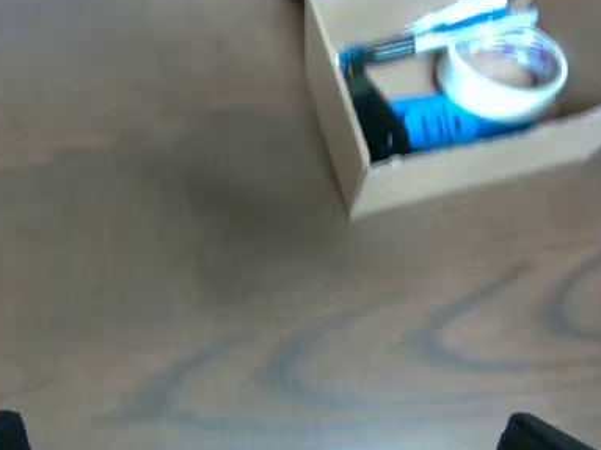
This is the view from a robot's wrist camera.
what in-plane offset gets the end effector aligned with the box at (x=360, y=8) in the wrist cam view
Give it in cm. -> 7.5 centimeters right, then 7.5 centimeters up.
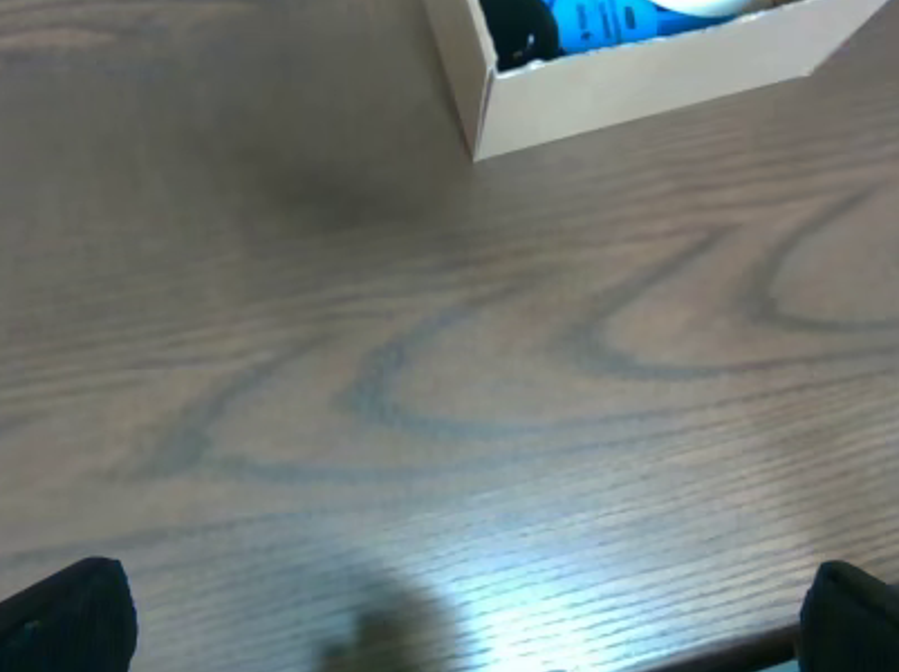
what in-plane offset gets the end effector aligned with the box at (x=561, y=97) in the wrist cam view
Give it in cm. -> 4.3 centimeters right, then 3.0 centimeters up.
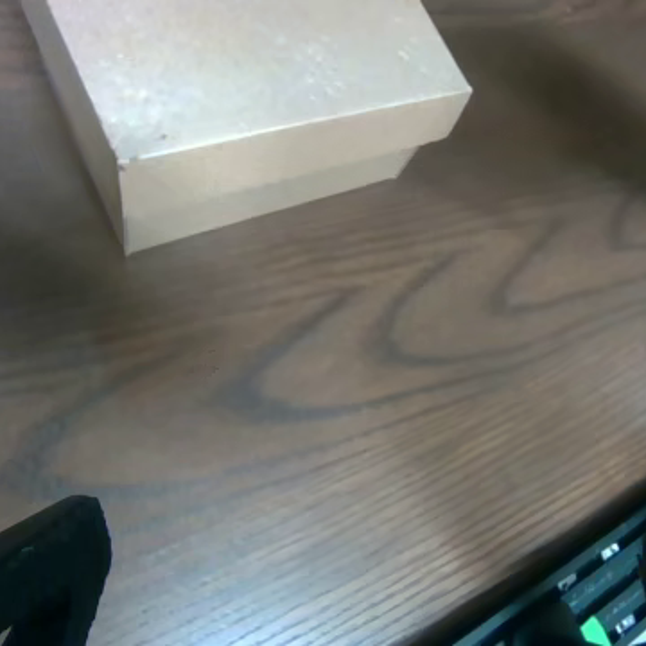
what in-plane offset gets the end effector aligned with the box at (x=252, y=106) in the wrist cam view
Give it in cm. -> 5.4 centimeters left, then 4.5 centimeters up.
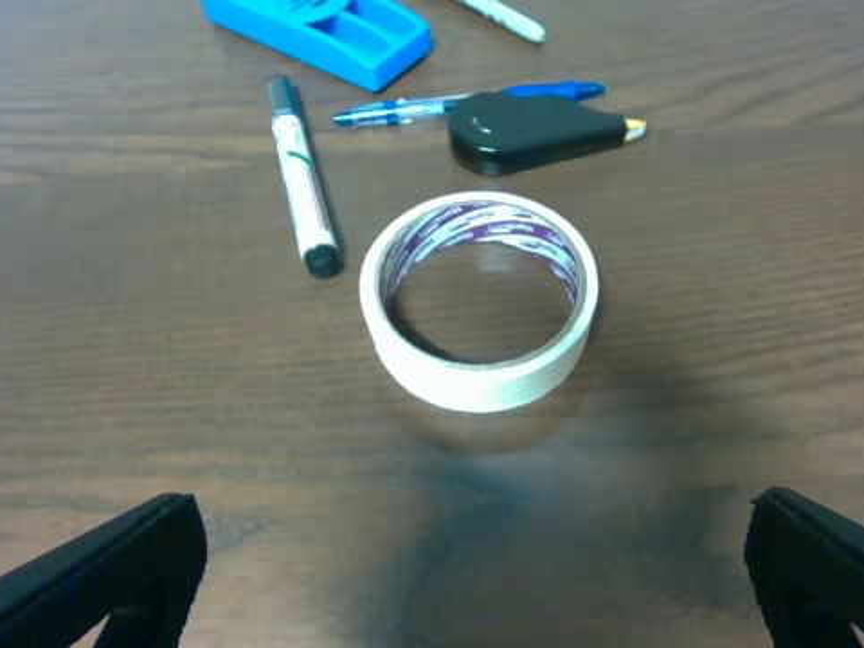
what in-plane offset gets the end effector aligned with the blue pen at (x=387, y=114) in the wrist cam view
Give it in cm. -> 4.4 centimeters left, then 4.3 centimeters up.
